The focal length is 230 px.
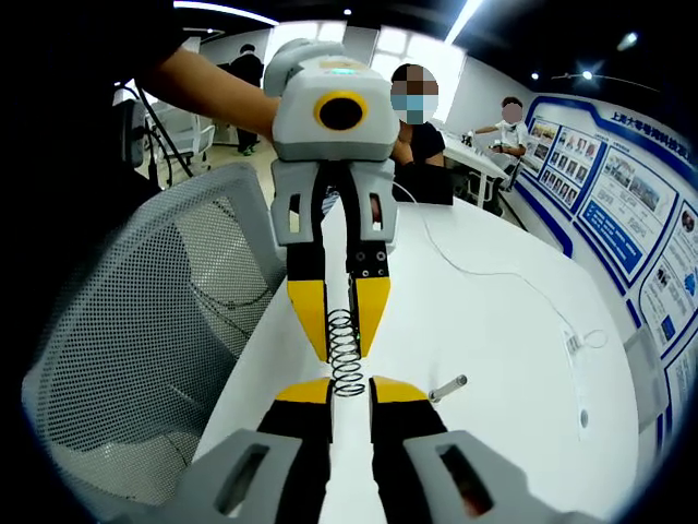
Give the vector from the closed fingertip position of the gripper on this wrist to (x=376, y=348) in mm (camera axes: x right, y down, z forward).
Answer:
(24, 32, 135)

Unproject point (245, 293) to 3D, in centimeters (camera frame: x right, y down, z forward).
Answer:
(-14.8, 3.2, 29.2)

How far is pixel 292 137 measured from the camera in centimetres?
11.3

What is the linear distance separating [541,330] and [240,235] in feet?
1.805

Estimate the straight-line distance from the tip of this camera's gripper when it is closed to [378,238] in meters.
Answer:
0.082

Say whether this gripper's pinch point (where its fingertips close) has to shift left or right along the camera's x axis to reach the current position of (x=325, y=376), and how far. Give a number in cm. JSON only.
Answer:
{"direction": "left", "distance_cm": 3.3}

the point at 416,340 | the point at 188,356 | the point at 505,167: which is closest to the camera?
the point at 188,356

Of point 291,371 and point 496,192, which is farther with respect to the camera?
point 496,192

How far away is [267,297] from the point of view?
32.6cm

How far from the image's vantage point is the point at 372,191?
141 mm

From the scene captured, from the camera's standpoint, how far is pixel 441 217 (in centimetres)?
54.9

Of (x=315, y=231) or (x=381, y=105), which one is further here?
(x=315, y=231)

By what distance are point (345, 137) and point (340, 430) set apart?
243 millimetres

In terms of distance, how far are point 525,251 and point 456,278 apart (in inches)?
15.15

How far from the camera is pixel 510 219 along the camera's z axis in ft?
9.727

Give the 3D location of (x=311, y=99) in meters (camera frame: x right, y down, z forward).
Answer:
(-0.021, -0.084, 0.090)

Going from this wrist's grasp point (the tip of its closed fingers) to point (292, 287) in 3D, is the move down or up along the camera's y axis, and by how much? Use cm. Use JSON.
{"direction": "up", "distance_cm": 5.2}

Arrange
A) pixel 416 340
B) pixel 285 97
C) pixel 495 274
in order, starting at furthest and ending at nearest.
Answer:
pixel 495 274 > pixel 416 340 > pixel 285 97

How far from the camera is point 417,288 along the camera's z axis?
348mm

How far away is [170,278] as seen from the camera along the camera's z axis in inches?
7.29

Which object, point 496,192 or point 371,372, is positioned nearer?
point 371,372

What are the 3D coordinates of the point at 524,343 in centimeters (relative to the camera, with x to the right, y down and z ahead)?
(29.7, 12.8, 30.5)

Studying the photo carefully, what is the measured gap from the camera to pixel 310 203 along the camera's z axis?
5.27 inches

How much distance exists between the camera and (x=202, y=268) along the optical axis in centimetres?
22.4

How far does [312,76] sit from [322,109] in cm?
1.9

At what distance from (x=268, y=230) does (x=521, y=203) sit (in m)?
4.098

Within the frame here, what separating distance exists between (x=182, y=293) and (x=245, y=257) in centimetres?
10.1
